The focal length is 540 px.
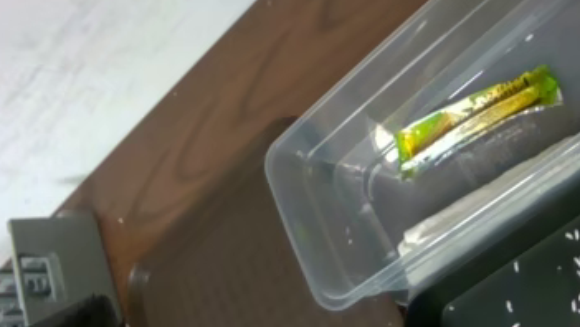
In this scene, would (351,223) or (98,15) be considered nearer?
(351,223)

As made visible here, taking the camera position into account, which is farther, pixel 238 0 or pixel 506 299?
pixel 238 0

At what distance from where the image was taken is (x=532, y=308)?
34.6 cm

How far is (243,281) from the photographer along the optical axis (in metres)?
0.534

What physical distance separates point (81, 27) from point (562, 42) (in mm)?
446

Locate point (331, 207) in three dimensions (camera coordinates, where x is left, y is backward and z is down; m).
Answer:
(-0.033, -0.416, 0.034)

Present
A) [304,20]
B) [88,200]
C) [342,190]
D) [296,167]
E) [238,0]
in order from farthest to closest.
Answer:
[88,200], [238,0], [304,20], [342,190], [296,167]

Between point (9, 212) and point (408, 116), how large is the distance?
0.583 metres

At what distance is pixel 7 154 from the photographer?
0.675 meters

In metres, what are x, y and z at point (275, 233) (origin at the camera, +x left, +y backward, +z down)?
(0.011, -0.517, 0.066)

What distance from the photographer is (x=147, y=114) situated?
2.267 ft

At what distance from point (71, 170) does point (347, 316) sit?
0.450m

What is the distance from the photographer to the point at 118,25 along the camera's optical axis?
0.569 meters

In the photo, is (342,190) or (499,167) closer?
(499,167)

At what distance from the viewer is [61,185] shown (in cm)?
75.6

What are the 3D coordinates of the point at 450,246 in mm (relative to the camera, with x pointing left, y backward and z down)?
(-107, -348, 56)

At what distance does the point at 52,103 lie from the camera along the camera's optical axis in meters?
0.630

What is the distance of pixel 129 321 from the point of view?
2.104 feet

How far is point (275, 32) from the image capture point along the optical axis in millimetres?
566

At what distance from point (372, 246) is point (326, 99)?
0.415ft

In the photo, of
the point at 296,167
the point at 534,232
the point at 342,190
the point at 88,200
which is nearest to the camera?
the point at 534,232

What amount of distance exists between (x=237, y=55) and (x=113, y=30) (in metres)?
0.124

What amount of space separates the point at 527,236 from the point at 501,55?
0.136m
